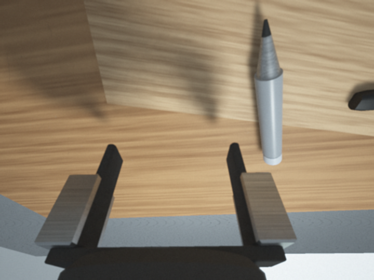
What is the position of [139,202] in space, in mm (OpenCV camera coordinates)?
(-69, 91, 250)

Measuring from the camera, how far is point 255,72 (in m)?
0.108

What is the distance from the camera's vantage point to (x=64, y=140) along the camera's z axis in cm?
15.7

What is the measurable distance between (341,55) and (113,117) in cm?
15.5

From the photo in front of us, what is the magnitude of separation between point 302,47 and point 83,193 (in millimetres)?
144

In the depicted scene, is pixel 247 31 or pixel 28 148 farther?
pixel 28 148

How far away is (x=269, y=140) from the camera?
0.131 meters

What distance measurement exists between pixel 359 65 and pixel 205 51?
9.4 centimetres

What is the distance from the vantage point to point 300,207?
254mm

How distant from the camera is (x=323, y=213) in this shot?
2.085m

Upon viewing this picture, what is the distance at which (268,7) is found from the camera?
0.085 m

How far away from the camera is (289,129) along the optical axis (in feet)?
0.469

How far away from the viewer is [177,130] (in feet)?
0.478

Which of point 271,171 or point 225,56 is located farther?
point 271,171

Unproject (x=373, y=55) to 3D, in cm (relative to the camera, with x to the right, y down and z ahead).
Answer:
(10.8, -4.9, 10.0)

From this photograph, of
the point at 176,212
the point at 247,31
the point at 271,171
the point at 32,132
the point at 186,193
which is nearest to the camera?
the point at 247,31

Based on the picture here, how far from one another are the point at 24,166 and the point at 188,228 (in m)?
2.727
